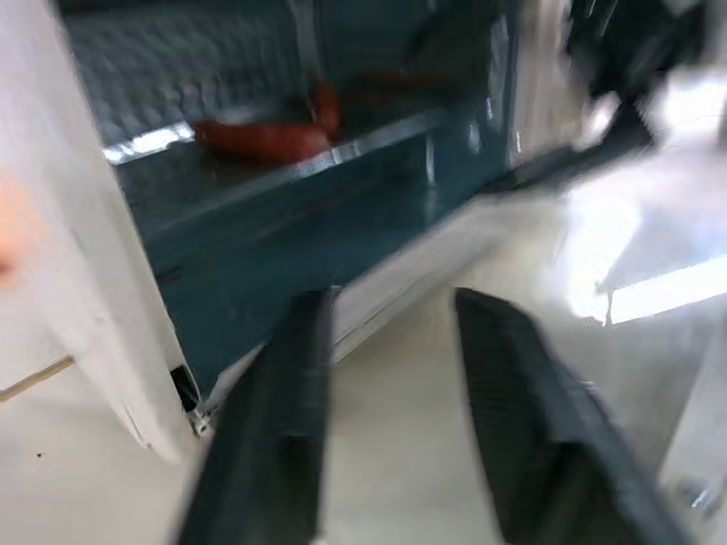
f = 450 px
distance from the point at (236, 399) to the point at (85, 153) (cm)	7.5
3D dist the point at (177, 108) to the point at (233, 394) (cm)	32.1
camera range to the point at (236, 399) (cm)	6.5
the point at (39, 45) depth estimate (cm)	9.0
